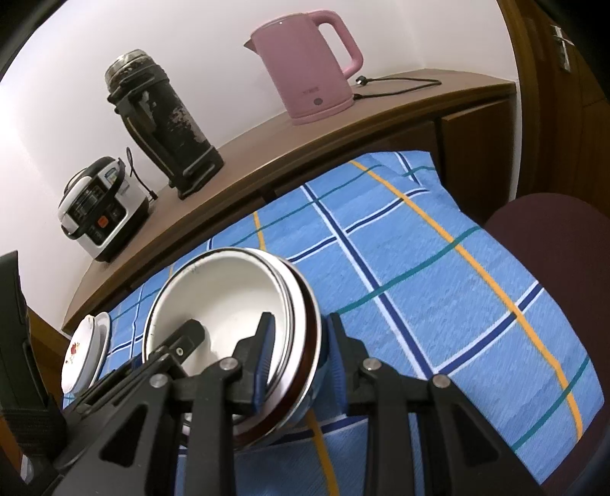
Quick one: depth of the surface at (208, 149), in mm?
392 mm.
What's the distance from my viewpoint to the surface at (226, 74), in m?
0.488 m.
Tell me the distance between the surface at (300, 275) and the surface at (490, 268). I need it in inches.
5.8 in.
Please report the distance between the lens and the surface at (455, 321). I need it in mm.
129 mm.
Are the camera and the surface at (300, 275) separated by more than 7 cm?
Yep.
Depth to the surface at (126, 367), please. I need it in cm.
12.4 cm.
